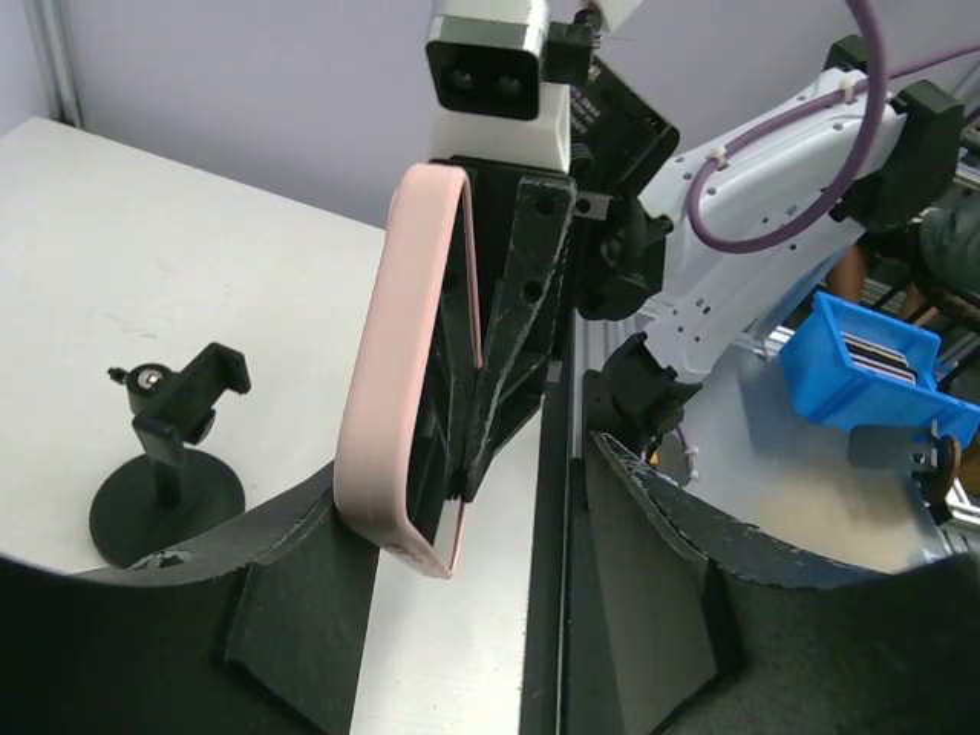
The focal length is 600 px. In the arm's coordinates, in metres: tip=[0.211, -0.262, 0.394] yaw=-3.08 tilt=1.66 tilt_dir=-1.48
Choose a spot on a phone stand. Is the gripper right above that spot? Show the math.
Phone stand: pixel (166, 458)
Going straight down, the gripper lands: below the picture
Error right in the picture ~ -0.128 m
Error up in the picture ~ 0.112 m
Picture right, in the arm's axes = (cos(yaw), sin(yaw)) = (cos(-3.08), sin(-3.08)) = (-0.998, -0.062)
Picture up, in the arm's axes = (-sin(yaw), cos(yaw)) = (0.062, -0.998)
Move = error right * picture right + error up * picture up = -0.128 * (-0.998, -0.062) + 0.112 * (0.062, -0.998) = (0.135, -0.104) m
Goal = tip + move = (0.211, -0.262) + (0.135, -0.104) = (0.346, -0.366) m
Length of the move = sqrt(0.135**2 + (-0.104)**2) = 0.170 m
Lined up (within 0.02 m)? 0.170 >= 0.02, so no
